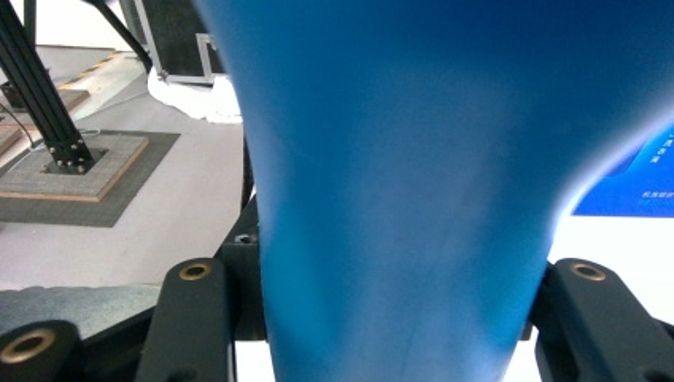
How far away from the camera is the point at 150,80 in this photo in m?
2.08

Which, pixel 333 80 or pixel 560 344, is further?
pixel 560 344

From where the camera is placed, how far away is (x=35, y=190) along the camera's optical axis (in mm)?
1330

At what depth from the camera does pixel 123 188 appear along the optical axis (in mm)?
1348

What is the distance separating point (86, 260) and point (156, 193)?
1.107ft

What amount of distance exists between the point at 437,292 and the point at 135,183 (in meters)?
1.54

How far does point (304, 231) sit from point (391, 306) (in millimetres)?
22

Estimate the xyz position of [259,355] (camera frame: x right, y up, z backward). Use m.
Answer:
(-0.045, -0.098, -0.205)

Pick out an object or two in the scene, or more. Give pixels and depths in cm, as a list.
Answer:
- blue bottle (398, 159): 4.8 cm

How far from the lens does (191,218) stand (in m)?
1.22

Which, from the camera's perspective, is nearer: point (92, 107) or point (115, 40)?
point (92, 107)

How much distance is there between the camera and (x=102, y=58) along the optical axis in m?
2.46

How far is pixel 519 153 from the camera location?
4.7 cm

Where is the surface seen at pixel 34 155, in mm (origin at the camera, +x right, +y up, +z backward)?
(-1326, 160, -1505)

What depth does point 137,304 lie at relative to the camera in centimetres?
32.6

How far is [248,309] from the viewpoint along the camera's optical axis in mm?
84

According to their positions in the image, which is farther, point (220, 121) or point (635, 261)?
point (220, 121)

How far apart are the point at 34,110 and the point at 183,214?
2.402ft
